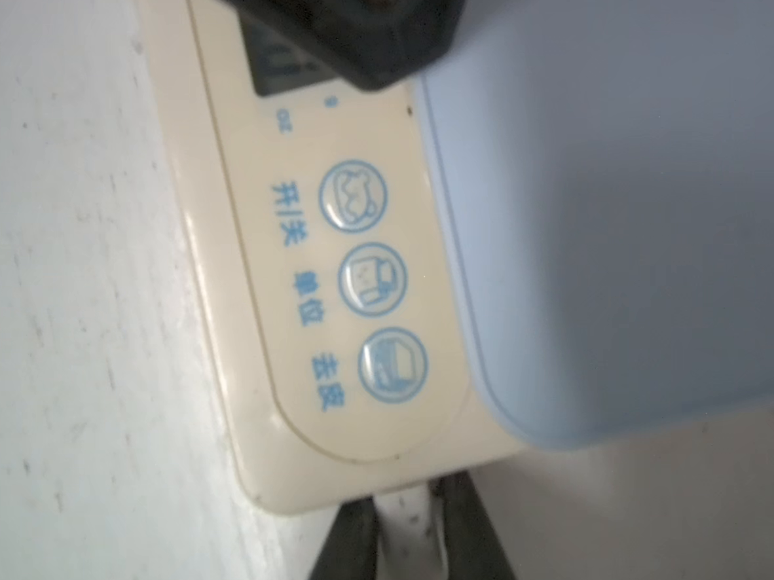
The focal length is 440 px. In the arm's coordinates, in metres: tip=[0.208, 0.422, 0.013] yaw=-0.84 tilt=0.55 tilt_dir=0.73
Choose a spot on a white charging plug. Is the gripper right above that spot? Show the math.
White charging plug: at (410, 532)
Where the gripper would land: (406, 487)
Offset right in the image ≈ 0.001 m
Offset up in the image ≈ -0.009 m
Image right, in the arm's axes = (cos(yaw), sin(yaw)) = (cos(-0.84), sin(-0.84)) = (0.667, -0.745)
Image up, in the arm's axes = (-sin(yaw), cos(yaw)) = (0.745, 0.667)
Move = offset right × image right + offset up × image up = 0.001 × (0.667, -0.745) + (-0.009) × (0.745, 0.667) = (-0.006, -0.007) m
Target = tip + move = (0.208, 0.422) + (-0.006, -0.007) = (0.202, 0.415) m
Distance to move = √((-0.006)² + (-0.007)²) = 0.009 m
Lined up (within 0.02 m)? 0.009 < 0.02, so yes
